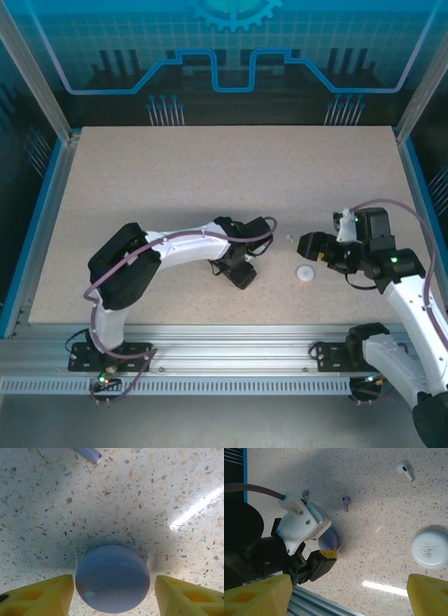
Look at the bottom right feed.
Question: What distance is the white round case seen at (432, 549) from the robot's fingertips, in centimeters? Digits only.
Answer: 13.8

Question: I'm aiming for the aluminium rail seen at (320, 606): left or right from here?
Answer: left

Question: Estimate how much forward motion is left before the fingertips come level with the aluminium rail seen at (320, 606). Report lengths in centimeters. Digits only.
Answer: 16.5

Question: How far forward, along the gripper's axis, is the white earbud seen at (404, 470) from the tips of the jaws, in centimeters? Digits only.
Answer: 15.9

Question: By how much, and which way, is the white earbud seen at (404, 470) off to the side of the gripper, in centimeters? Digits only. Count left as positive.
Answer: -8.1

